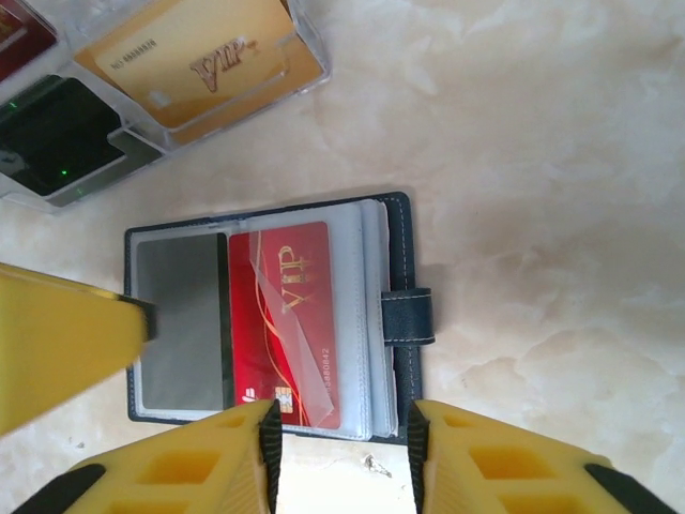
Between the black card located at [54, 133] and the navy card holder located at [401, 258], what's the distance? Looks like 18.5 centimetres.
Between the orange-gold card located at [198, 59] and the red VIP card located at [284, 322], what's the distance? Looks like 12.4 centimetres.
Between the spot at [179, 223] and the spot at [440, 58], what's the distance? Looks like 14.9 centimetres.
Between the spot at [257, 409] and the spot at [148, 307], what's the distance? Looks like 10.7 centimetres.
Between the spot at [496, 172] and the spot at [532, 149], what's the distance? Looks like 1.6 centimetres.
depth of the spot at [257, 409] 8.3 centimetres, roughly.
